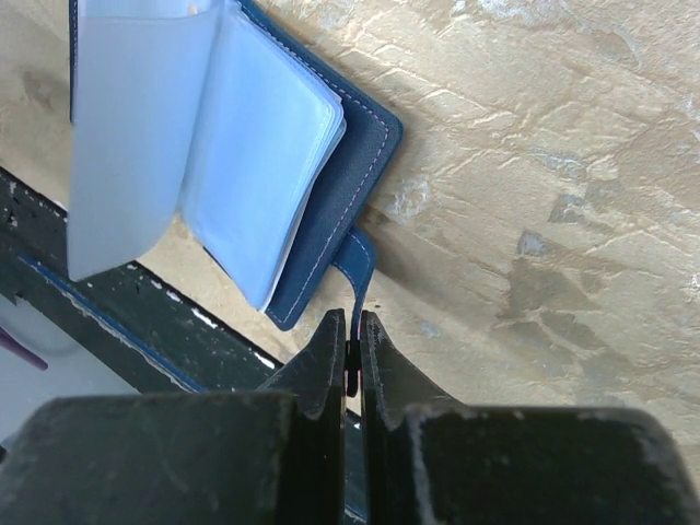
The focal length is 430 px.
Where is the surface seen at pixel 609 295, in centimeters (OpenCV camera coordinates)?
(7.7, 0.8, 13.2)

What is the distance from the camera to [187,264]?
22.7 cm

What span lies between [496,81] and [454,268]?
0.062 meters

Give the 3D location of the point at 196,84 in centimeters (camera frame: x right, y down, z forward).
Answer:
(-5.8, -6.6, 15.3)

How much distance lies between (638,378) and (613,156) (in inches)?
2.89

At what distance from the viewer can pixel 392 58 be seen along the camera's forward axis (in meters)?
0.132

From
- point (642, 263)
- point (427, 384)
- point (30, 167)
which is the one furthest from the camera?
point (30, 167)

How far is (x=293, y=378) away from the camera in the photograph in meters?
0.086

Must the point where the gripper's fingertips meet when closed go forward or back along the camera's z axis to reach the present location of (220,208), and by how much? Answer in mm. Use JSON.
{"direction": "forward", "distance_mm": 25}

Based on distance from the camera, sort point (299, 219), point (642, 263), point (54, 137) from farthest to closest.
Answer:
1. point (54, 137)
2. point (299, 219)
3. point (642, 263)

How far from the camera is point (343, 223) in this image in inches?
5.82

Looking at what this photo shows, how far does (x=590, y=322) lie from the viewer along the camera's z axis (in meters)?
0.138

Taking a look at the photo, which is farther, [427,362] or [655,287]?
[427,362]

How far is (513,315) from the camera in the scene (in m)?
0.150

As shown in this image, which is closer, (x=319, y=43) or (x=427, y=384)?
(x=427, y=384)

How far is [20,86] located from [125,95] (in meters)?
0.151

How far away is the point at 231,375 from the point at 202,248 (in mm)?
79

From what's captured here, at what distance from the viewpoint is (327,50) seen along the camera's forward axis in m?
0.141

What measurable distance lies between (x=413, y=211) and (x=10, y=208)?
0.293m

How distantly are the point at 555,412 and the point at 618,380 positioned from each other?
0.133 m

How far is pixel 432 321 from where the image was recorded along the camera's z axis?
168 millimetres

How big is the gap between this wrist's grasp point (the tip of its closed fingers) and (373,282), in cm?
2.8

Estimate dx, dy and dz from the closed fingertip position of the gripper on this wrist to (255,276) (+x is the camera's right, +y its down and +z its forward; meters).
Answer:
(-0.039, -0.015, 0.021)

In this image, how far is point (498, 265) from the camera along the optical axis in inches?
5.70

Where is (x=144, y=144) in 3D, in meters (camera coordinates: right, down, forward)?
(-0.076, -0.044, 0.152)

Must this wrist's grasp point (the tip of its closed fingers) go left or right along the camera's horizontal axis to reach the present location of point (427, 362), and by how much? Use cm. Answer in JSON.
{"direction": "right", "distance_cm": 3.0}

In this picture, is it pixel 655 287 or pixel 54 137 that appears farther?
pixel 54 137
